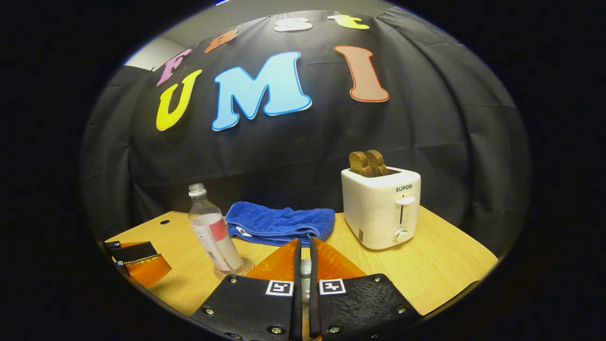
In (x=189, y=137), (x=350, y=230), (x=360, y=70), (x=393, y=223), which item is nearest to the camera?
(x=393, y=223)

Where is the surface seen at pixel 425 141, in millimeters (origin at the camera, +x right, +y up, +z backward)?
(422, 127, -379)

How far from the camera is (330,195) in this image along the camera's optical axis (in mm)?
474

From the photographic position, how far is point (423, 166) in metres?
0.399

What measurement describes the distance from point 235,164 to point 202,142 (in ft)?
0.570

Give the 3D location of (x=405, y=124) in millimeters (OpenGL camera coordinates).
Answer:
(356, 198, -411)

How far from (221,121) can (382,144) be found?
0.546 m

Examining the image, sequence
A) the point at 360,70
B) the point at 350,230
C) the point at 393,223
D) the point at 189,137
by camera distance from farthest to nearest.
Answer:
1. the point at 189,137
2. the point at 360,70
3. the point at 350,230
4. the point at 393,223

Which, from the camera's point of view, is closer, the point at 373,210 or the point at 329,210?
the point at 373,210

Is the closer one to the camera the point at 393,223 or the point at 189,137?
the point at 393,223

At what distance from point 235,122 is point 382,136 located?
48.3cm

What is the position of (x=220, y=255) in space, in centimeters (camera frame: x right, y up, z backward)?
(-13.4, -14.9, -18.3)

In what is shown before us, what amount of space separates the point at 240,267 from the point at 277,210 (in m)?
0.272

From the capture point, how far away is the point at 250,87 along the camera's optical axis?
41.2 centimetres

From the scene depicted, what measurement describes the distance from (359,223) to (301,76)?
51.0cm

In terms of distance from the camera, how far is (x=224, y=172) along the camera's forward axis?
0.475m

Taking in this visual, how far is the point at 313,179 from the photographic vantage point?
466 mm

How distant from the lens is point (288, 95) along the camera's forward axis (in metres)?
0.408

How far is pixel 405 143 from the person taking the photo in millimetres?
422

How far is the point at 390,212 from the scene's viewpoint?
212 millimetres

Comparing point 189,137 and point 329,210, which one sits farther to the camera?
point 189,137

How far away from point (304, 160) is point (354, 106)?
0.257m

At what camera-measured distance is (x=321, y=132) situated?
1.428ft
